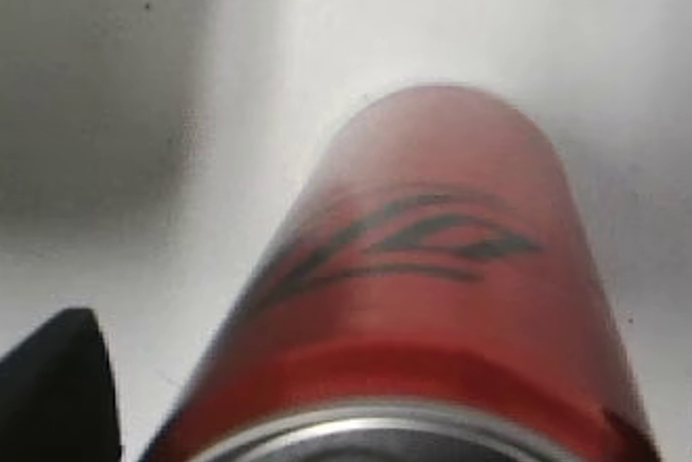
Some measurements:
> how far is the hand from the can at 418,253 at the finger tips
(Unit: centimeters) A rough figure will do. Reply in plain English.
2 centimetres from the fingertips.
